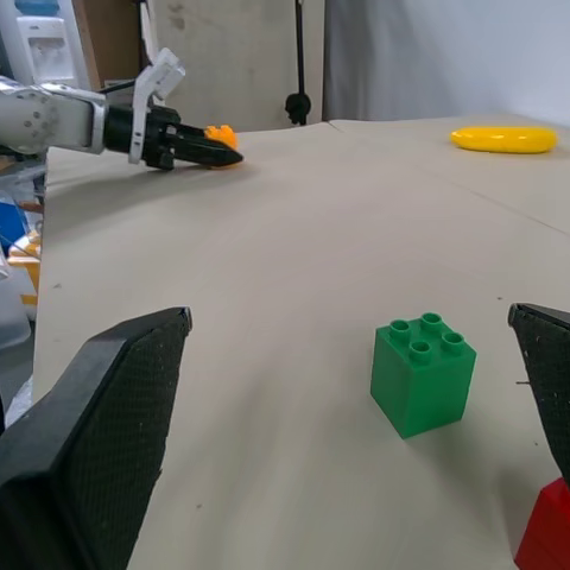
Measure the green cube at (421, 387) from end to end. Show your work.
True span ≈ 5.3 cm
Endpoints: (417, 434), (428, 313)
Apparent span = √((428 - 417)² + (434 - 313)²) = 121 px
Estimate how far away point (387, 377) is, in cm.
20.4
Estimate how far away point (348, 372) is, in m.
0.236
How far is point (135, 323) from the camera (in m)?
0.083
